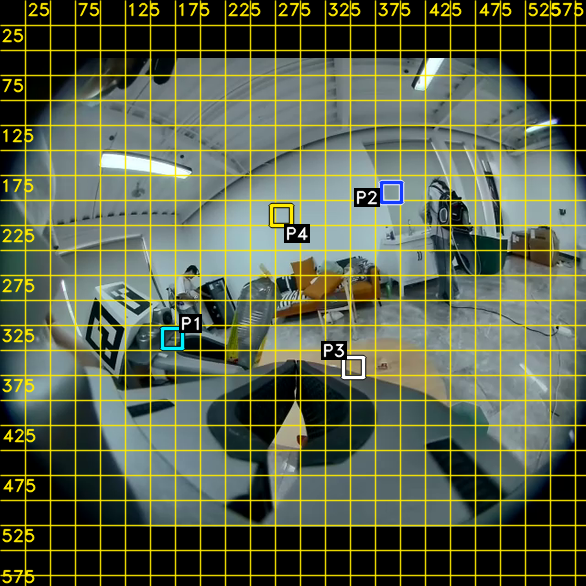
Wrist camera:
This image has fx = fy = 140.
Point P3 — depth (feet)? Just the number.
1.7

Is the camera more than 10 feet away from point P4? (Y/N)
N

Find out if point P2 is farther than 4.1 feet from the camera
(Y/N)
Y

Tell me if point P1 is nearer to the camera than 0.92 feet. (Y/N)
Y

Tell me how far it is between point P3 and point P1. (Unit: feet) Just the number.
2.0

